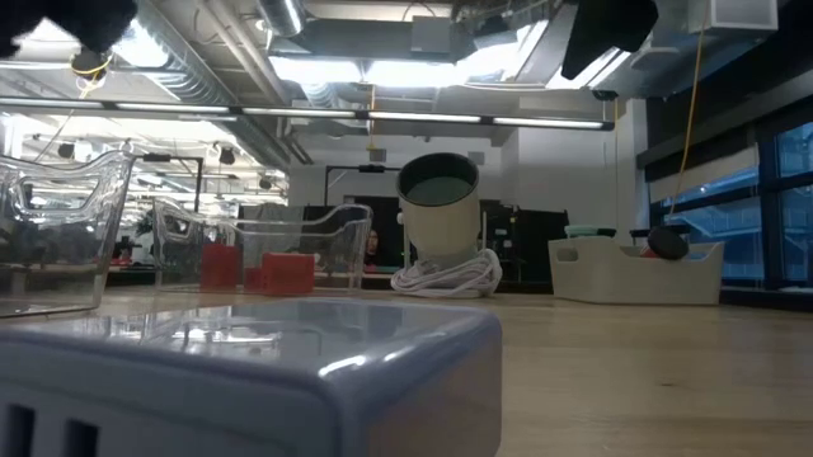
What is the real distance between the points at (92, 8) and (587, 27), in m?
0.366
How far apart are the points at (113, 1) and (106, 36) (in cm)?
2.7
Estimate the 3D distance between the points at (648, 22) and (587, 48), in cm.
6.2
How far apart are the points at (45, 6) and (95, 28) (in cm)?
3.3
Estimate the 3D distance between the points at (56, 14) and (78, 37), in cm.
1.9
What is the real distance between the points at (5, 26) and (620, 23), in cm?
42.1
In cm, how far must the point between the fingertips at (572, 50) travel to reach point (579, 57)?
3.9
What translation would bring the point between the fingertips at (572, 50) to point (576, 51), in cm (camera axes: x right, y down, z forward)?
1.7, -1.4, 3.4
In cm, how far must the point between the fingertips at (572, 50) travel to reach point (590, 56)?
4.2
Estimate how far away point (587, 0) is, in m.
0.260
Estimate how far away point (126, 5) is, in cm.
30.0
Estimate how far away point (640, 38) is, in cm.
35.3
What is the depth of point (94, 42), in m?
0.318
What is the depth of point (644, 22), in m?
0.344
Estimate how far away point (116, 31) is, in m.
0.296
